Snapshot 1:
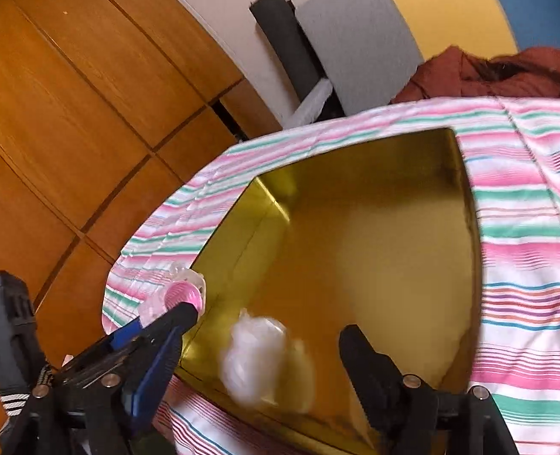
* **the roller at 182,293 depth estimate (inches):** 6.6
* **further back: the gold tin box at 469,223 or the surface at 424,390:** gold tin box at 469,223
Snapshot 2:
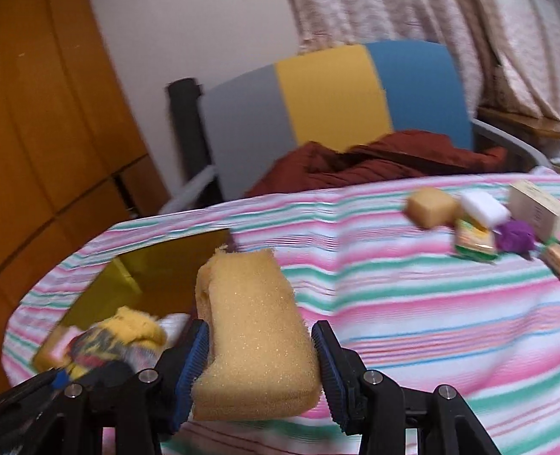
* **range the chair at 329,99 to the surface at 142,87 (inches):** 41.1
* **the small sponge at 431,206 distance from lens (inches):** 11.8
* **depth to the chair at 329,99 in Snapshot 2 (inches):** 35.9
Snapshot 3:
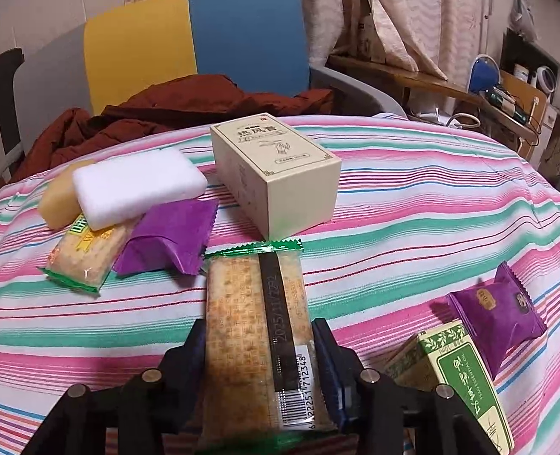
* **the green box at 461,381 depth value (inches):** 2.6
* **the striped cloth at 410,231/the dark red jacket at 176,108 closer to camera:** striped cloth
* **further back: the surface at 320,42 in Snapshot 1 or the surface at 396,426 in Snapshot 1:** surface at 320,42 in Snapshot 1
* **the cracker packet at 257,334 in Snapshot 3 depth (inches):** 3.9
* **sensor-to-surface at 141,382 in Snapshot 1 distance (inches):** 2.5
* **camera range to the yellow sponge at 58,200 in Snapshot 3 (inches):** 6.3
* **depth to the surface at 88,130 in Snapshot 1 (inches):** 25.2
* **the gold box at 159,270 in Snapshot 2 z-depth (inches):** 16.5
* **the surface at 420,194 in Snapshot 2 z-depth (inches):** 13.0
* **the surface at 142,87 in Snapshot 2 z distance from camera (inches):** 47.0
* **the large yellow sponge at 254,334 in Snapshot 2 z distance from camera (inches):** 4.0
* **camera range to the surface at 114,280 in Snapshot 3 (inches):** 5.5
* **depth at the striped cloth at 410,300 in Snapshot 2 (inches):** 8.9
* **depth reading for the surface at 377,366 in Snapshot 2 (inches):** 7.0
